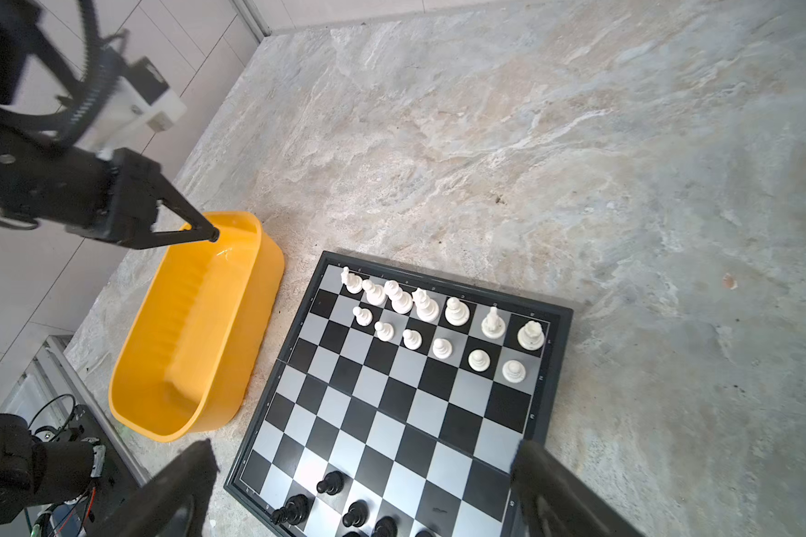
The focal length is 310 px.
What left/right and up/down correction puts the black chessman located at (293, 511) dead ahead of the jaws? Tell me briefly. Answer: Jog 5.5 cm left and 19.3 cm down.
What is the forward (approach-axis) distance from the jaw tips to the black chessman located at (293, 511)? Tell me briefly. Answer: 9.2 cm.
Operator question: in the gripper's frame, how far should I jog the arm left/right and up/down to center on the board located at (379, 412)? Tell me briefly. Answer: Move the gripper 1.8 cm right and 13.0 cm down.
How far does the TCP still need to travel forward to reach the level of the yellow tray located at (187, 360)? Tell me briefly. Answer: The yellow tray is 26.6 cm ahead.
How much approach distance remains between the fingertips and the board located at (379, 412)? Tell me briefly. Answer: Still 13.3 cm.
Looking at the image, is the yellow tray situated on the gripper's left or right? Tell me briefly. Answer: For the yellow tray, it's left.
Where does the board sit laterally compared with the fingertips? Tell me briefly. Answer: It's 1.8 cm right.
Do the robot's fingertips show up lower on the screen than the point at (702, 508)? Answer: No.
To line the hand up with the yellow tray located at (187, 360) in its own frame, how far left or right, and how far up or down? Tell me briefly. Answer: Go 22.9 cm left and 18.4 cm down.
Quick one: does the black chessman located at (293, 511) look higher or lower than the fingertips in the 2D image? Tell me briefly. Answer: In the 2D image, the black chessman located at (293, 511) appears lower than the fingertips.
